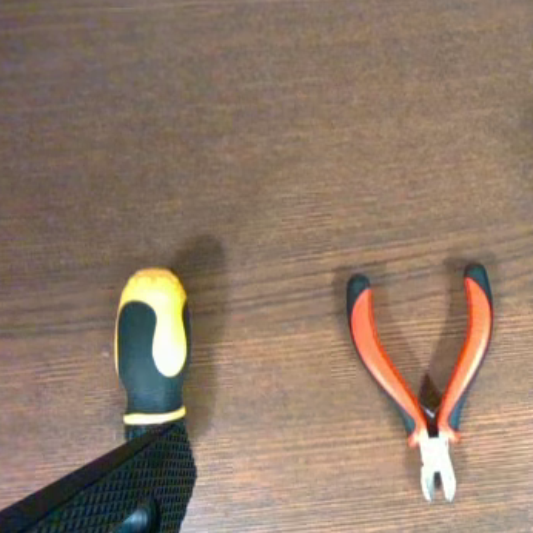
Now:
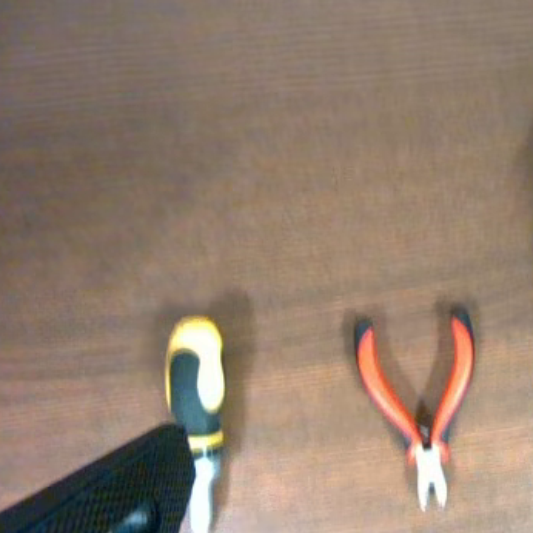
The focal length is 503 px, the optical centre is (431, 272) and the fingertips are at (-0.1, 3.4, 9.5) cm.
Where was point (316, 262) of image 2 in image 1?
[303, 205]
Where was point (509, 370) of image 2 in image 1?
out of view
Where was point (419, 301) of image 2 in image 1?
[427, 254]
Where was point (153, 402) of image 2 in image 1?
[102, 370]
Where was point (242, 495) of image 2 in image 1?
[208, 482]
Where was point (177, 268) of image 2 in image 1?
[137, 210]
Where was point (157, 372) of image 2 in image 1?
[108, 332]
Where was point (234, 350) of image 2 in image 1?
[202, 309]
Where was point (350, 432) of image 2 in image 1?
[341, 410]
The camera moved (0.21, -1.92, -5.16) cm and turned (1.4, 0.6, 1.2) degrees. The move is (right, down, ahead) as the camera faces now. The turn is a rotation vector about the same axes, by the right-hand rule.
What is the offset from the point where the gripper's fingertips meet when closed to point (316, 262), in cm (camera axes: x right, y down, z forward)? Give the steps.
In image 1: (303, 205)
Lens distortion: small
Corrected for the turn = (303, 205) rotated by (-1.4, -0.6, -1.2) degrees = (297, 220)
Shift in y = 220 - 262 = -42 px
Pixels from centre = 220 - 272 = -52 px
Depth = (focal length × move down - pixels from centre × move ahead) / shift = (503 × (-1.92) - (-52) × (-5.16)) / (-42) = (-965.76 - 268.32) / (-42) = -1234.08 / (-42) = 29.4 cm
Right of the camera = (x - centre x) × depth / focal length = (316 - 431) × 29.4 / 503 = -6.7 cm
Down from the camera = (y - centre y) × depth / focal length = (262 - 272) × 29.4 / 503 = -0.6 cm
Offset = (right, down, depth) - fingertips = (-6.7, -0.6, 29.4) - (-0.1, 3.4, 9.5) = (-6.6, -4.0, 19.9) cm
Would closing now pinch that exact spot? no
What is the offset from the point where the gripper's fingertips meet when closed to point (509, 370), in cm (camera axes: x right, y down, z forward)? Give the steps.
In image 1: out of view, so can't triangulate
Depth by eye ≈ 29.6 cm
Right of the camera = (x - centre x) × depth / focal length = (509 - 431) × 29.6 / 503 = 4.6 cm
Down from the camera = (y - centre y) × depth / focal length = (370 - 272) × 29.6 / 503 = 5.8 cm
Offset = (right, down, depth) - fingertips = (4.6, 5.8, 29.6) - (-0.1, 3.4, 9.5) = (4.7, 2.4, 20.1) cm
Would closing now pinch that exact spot? no
